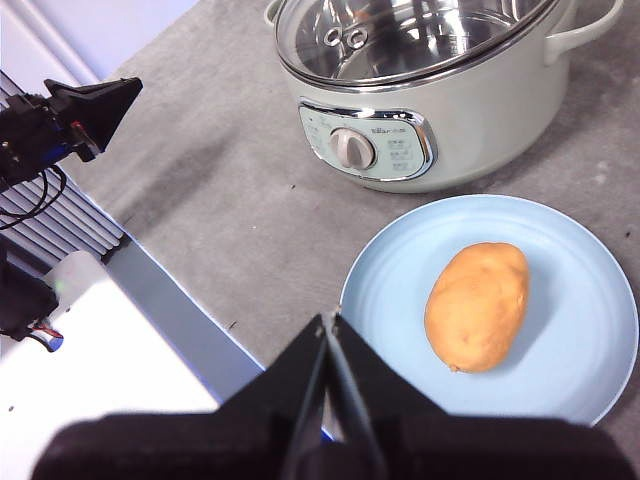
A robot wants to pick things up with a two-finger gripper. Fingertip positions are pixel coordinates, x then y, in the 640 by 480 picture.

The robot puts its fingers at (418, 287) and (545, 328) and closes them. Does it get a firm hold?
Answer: Yes

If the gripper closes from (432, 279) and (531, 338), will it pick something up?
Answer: Yes

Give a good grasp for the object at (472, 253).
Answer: [[423, 288], [538, 334]]

